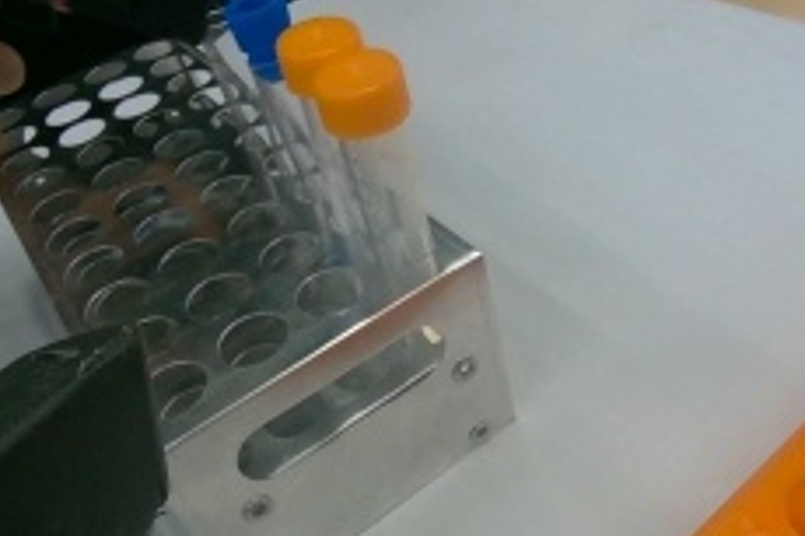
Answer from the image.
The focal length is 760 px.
Input: Please work out how wide the orange cap at [362, 96] is.
Output: That'd be about 18 millimetres.
Input: What's the distance from my viewpoint to the orange cap at [362, 96]?
Output: It's roughly 164 millimetres from the lens.
Input: Along the viewing direction, how far away is the blue cap at [257, 15]?
Output: It's roughly 200 millimetres from the lens.
